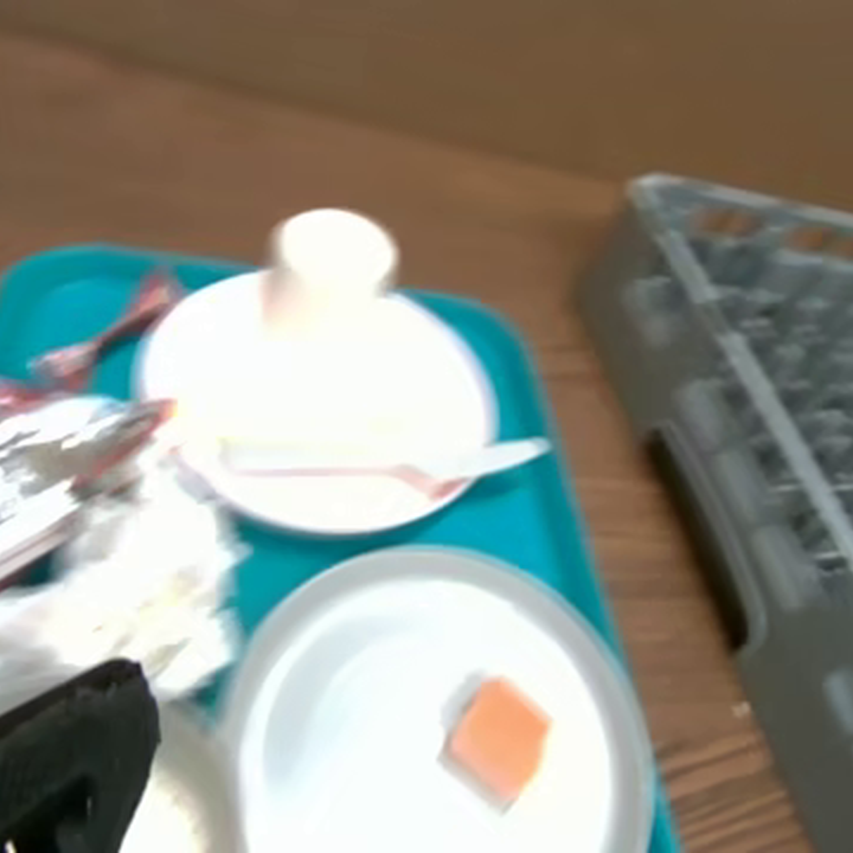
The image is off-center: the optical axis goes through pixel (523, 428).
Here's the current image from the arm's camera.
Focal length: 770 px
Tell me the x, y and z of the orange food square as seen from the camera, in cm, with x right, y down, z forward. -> (-1.0, 13.2, 31.9)
